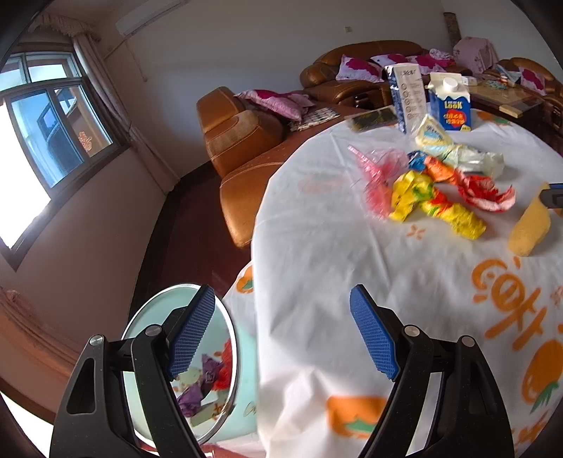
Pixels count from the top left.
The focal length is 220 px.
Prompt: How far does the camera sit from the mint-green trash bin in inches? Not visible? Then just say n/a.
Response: 6 in

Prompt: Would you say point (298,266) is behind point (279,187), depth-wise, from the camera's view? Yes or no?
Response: No

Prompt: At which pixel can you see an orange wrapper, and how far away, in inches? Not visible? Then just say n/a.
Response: (442,169), 8 in

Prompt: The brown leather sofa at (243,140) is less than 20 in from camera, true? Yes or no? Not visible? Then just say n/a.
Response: No

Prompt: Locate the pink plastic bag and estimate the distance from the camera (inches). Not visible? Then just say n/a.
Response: (377,180), 9 in

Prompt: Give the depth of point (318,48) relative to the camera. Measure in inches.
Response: 77 in

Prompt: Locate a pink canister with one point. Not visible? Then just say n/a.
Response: n/a

